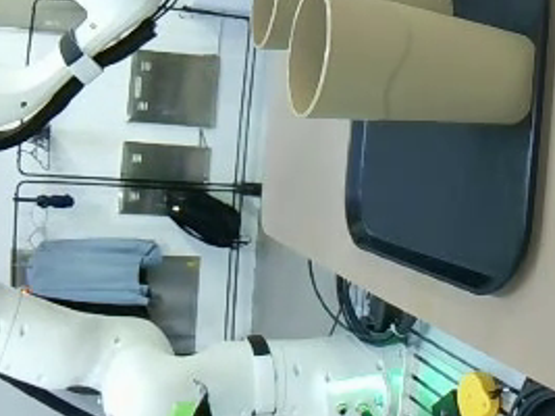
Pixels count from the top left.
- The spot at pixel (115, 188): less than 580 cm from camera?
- Yes
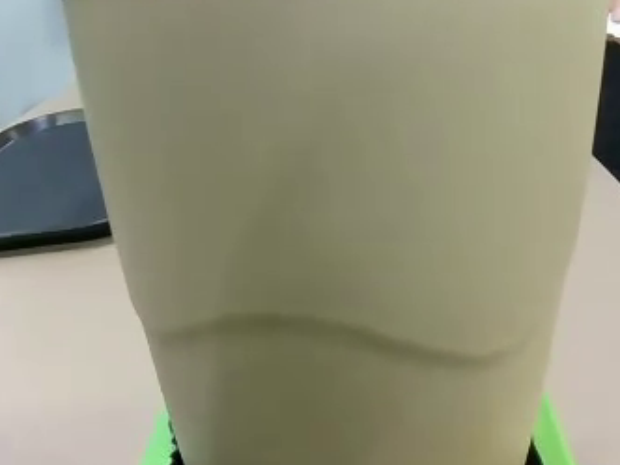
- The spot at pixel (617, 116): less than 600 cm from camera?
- Yes
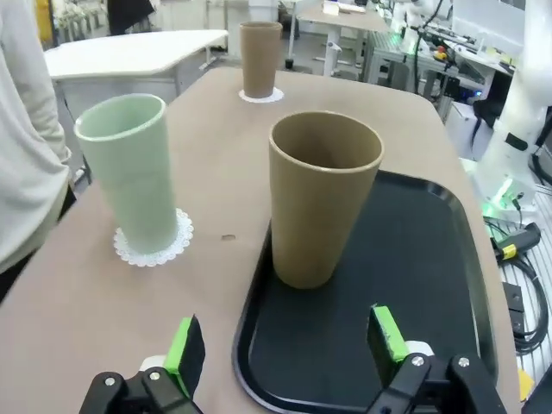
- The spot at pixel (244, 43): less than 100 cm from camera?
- Yes
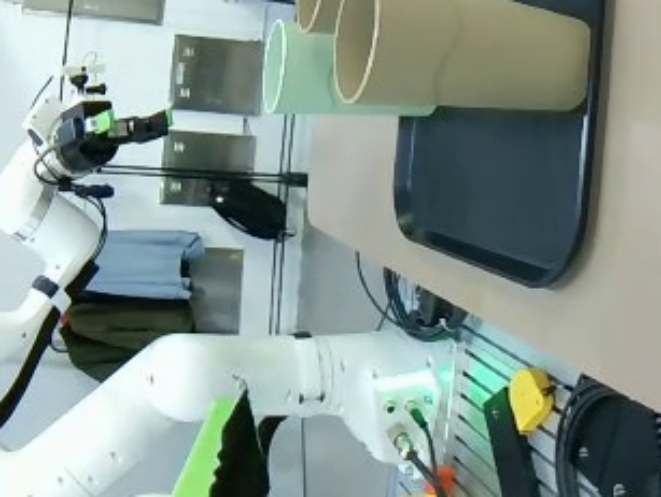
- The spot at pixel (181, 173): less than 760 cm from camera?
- Yes
